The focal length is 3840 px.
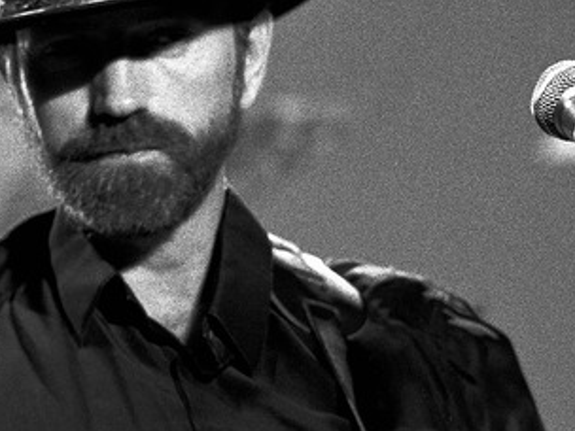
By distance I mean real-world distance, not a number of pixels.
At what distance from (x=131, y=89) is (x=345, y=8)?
2640 millimetres

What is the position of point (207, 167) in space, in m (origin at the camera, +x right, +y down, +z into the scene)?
(-0.12, -0.07, 5.90)

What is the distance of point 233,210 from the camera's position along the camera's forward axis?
245 inches

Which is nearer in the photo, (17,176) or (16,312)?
(16,312)

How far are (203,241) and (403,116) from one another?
2275 millimetres

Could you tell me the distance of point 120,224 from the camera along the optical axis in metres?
5.78

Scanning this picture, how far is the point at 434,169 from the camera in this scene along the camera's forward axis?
835 centimetres

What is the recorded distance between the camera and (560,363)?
843 cm

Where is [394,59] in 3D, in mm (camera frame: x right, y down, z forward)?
(233, -339, 8346)

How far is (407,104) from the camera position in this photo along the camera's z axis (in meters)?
8.33

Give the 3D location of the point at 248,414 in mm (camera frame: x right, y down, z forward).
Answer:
(-60, 309, 5936)

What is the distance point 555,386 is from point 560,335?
11 centimetres

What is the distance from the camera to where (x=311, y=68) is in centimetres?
825

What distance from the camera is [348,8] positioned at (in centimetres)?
832

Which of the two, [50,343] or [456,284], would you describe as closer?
[50,343]

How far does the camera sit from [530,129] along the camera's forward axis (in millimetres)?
8445

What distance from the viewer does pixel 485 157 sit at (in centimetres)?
841

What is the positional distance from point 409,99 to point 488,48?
9.0 inches

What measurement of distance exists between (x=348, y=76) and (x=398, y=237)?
0.36m

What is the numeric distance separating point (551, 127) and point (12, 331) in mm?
1586
